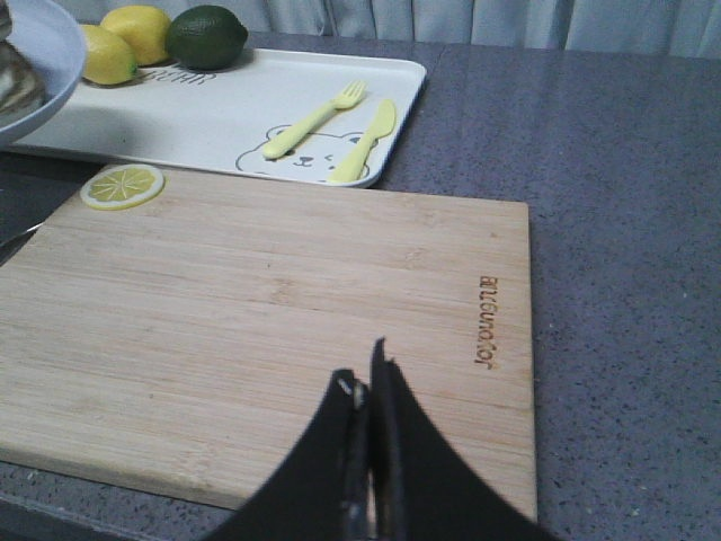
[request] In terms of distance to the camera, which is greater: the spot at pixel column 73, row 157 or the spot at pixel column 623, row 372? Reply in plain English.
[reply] In terms of distance to the camera, between the spot at pixel column 73, row 157 and the spot at pixel column 623, row 372 the larger belongs to the spot at pixel column 73, row 157.
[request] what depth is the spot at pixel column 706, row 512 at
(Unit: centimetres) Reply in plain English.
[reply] The spot at pixel column 706, row 512 sits 24 centimeters from the camera.
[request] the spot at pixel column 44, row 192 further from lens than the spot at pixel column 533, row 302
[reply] yep
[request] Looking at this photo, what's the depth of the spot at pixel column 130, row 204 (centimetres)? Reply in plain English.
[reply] From the viewpoint of this photo, the spot at pixel column 130, row 204 is 39 centimeters away.
